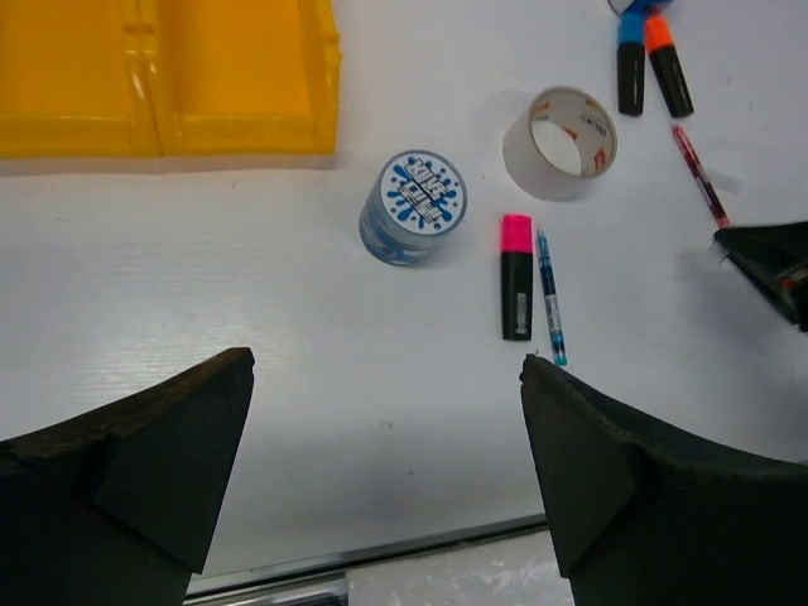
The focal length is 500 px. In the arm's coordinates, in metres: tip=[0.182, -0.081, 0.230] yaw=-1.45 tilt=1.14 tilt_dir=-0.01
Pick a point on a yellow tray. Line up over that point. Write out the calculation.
Yellow tray: pixel (105, 76)
Going straight down, the gripper lands at: (309, 400)
Offset right in the picture: about -0.162 m
Offset up in the picture: about 0.226 m
Picture right, in the arm's axes = (cos(yaw), sin(yaw)) = (cos(-1.45), sin(-1.45)) = (0.121, -0.993)
Picture up, in the arm's axes = (-sin(yaw), cos(yaw)) = (0.993, 0.121)
Move = offset right * picture right + offset up * picture up = -0.162 * (0.121, -0.993) + 0.226 * (0.993, 0.121) = (0.205, 0.188) m
Goal = tip + move = (0.182, -0.081) + (0.205, 0.188) = (0.387, 0.107) m
Length of the move = sqrt(0.205^2 + 0.188^2) = 0.278 m
Lined up before the move (within 0.02 m)? 0.278 >= 0.02, so no
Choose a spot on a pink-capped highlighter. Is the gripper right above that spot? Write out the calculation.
Pink-capped highlighter: pixel (518, 226)
Going straight down, the gripper lands at: (309, 400)
Offset right in the picture: about 0.159 m
Offset up in the picture: about 0.144 m
Picture right, in the arm's axes = (cos(yaw), sin(yaw)) = (cos(-1.45), sin(-1.45)) = (0.121, -0.993)
Picture up, in the arm's axes = (-sin(yaw), cos(yaw)) = (0.993, 0.121)
Move = offset right * picture right + offset up * picture up = 0.159 * (0.121, -0.993) + 0.144 * (0.993, 0.121) = (0.162, -0.140) m
Goal = tip + move = (0.182, -0.081) + (0.162, -0.140) = (0.344, -0.221) m
Length of the move = sqrt(0.162^2 + (-0.140)^2) = 0.214 m
Lined up (within 0.02 m)? 0.214 >= 0.02, so no
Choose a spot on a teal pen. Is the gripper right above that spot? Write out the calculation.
Teal pen: pixel (546, 268)
Going straight down, the gripper lands at: (309, 400)
Offset right in the picture: about 0.191 m
Offset up in the picture: about 0.115 m
Picture right, in the arm's axes = (cos(yaw), sin(yaw)) = (cos(-1.45), sin(-1.45)) = (0.121, -0.993)
Picture up, in the arm's axes = (-sin(yaw), cos(yaw)) = (0.993, 0.121)
Move = offset right * picture right + offset up * picture up = 0.191 * (0.121, -0.993) + 0.115 * (0.993, 0.121) = (0.137, -0.176) m
Goal = tip + move = (0.182, -0.081) + (0.137, -0.176) = (0.319, -0.257) m
Length of the move = sqrt(0.137^2 + (-0.176)^2) = 0.223 m
Lined up (within 0.02 m)? 0.223 >= 0.02, so no
